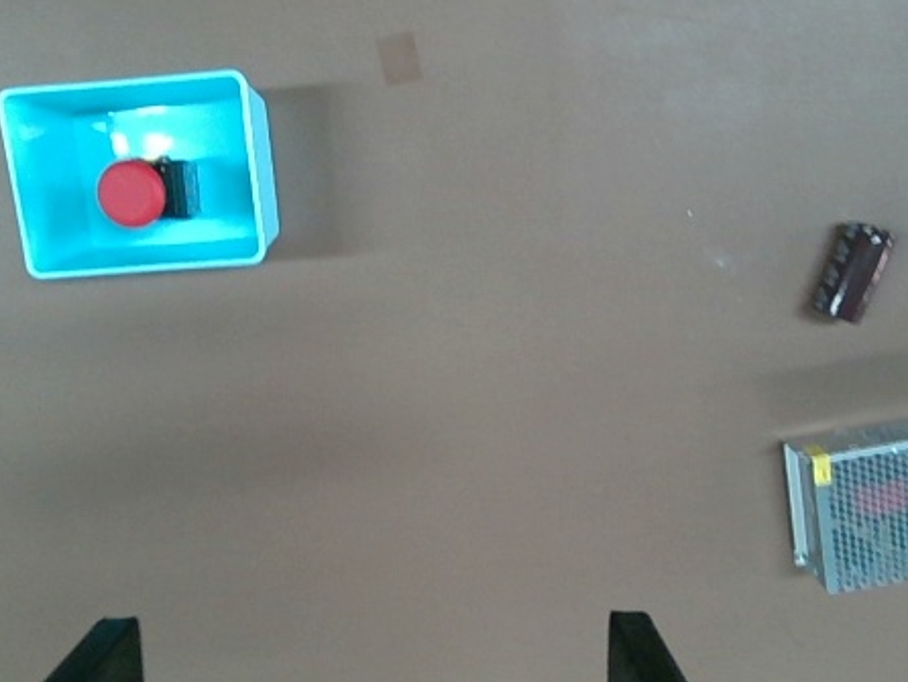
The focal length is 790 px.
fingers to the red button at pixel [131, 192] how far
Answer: About 353 mm straight-line.
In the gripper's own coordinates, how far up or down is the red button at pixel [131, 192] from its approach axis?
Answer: Move 118 mm up.
